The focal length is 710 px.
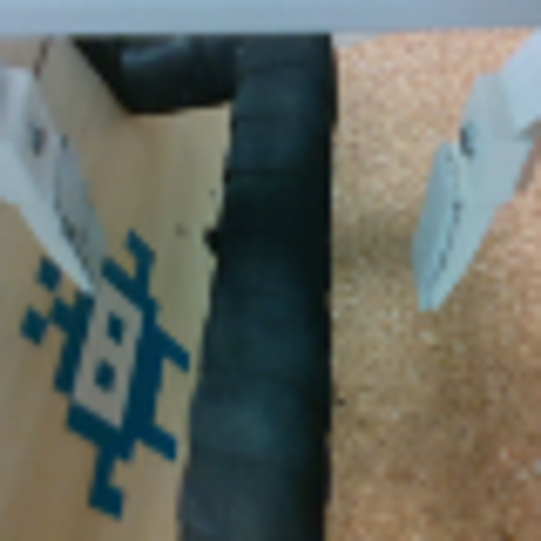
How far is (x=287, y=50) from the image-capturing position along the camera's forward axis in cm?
20.8

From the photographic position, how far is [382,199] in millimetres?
363

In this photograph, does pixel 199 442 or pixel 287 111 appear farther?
pixel 287 111

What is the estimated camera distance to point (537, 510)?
0.263 m

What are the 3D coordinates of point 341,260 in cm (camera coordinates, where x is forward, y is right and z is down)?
(35.5, 3.6, -0.5)

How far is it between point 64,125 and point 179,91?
42mm

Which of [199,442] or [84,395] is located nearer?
[199,442]

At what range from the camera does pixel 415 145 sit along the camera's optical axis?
37.2 cm

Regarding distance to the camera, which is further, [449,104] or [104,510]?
[449,104]

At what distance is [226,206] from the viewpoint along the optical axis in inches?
7.28

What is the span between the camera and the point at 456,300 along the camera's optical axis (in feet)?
1.046

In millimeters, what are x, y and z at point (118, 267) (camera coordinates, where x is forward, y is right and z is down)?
(237, -50, -1)

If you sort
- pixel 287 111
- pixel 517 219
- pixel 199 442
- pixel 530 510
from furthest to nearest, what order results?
pixel 517 219
pixel 530 510
pixel 287 111
pixel 199 442

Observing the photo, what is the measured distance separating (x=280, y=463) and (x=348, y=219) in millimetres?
234

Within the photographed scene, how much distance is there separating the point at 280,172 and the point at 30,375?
86 mm

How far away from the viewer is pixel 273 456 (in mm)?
145

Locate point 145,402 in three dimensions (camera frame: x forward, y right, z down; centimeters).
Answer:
(23.8, -4.2, 4.4)

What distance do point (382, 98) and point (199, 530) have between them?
1.002ft

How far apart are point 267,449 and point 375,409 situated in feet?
0.556

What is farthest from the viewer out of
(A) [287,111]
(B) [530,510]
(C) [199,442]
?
(B) [530,510]

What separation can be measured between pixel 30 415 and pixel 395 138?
10.04 inches

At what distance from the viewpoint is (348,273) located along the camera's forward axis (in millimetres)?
349

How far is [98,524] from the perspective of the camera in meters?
0.208
